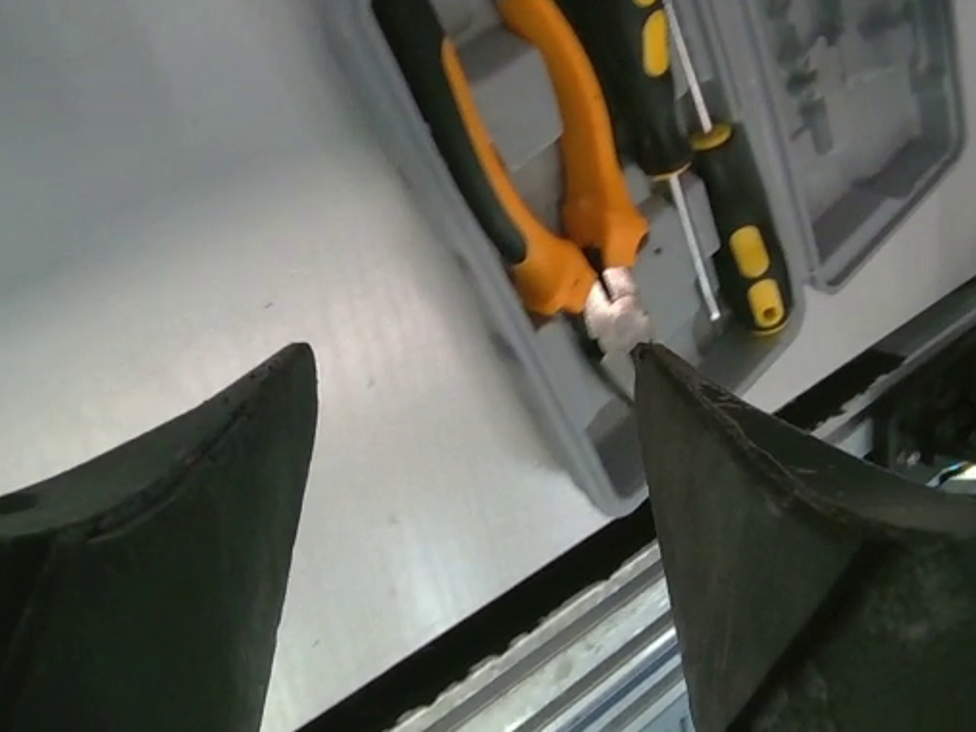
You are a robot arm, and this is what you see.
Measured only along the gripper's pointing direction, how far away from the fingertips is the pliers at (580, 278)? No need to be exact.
6 cm
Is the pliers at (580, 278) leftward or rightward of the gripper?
right
